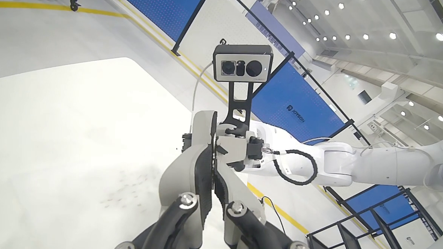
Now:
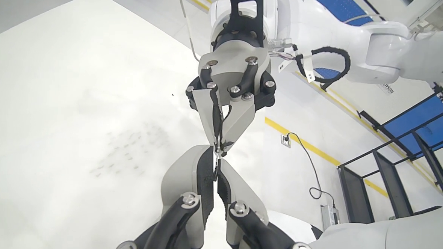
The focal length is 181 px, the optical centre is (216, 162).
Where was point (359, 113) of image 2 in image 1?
[324, 187]
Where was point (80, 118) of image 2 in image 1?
[100, 154]
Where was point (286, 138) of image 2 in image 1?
[261, 201]
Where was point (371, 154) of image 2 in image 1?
[336, 226]
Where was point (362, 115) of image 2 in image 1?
[327, 189]
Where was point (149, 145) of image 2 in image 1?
[153, 187]
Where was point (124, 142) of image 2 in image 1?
[133, 181]
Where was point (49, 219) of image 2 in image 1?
[55, 239]
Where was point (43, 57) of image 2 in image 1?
[79, 98]
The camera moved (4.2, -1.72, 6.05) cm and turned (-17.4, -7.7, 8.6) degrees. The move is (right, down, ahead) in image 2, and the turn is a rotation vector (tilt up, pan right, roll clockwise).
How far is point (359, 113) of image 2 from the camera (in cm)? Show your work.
Same point in image 1: (324, 187)
Lens distortion: too large to triangulate
Depth: about 334.0 cm
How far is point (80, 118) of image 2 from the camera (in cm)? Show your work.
Same point in image 1: (100, 154)
Lens distortion: too large to triangulate
Depth: about 28.3 cm
